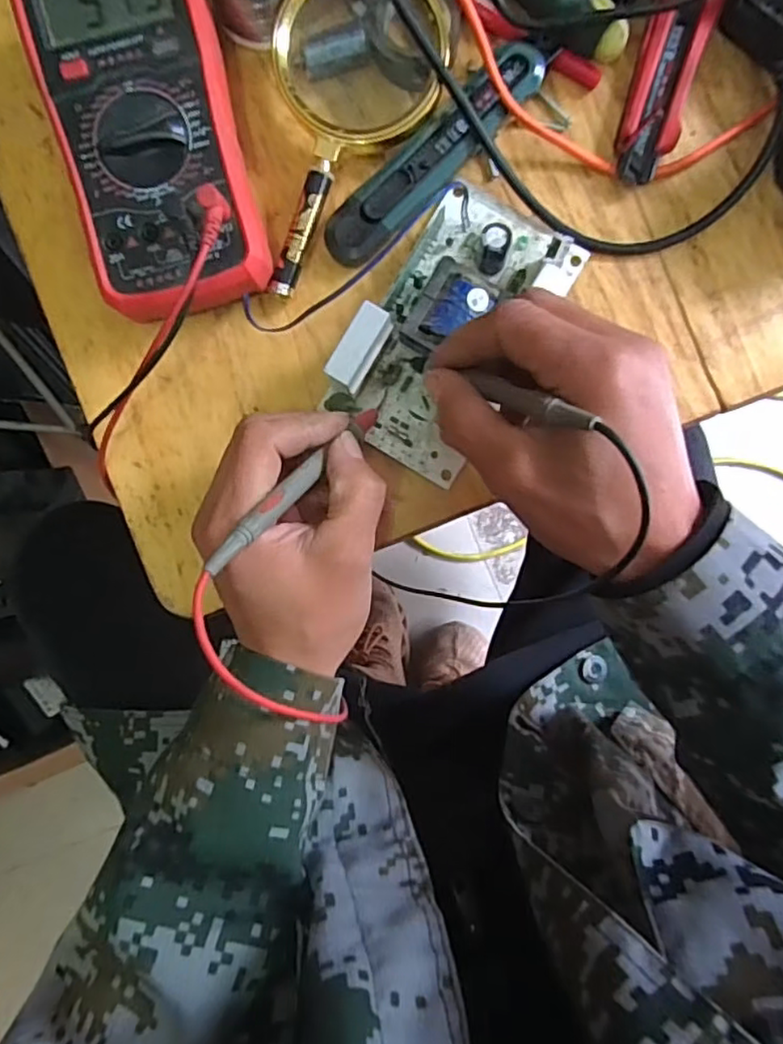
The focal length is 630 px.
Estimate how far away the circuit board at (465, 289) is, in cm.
32.9
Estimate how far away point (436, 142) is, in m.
0.33
